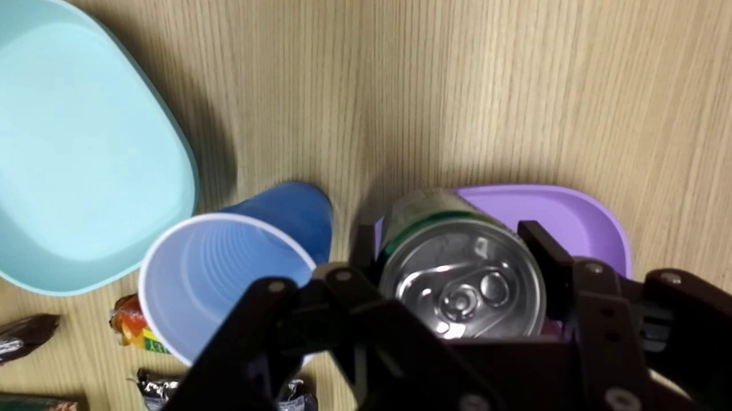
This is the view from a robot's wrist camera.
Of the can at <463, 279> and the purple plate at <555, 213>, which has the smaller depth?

The can.

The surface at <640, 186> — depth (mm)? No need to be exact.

286 mm.

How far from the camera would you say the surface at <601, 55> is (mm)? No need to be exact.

262 mm.

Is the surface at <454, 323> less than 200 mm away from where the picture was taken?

Yes.

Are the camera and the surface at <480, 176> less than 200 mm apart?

No.

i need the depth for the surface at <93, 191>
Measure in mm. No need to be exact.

311 mm.

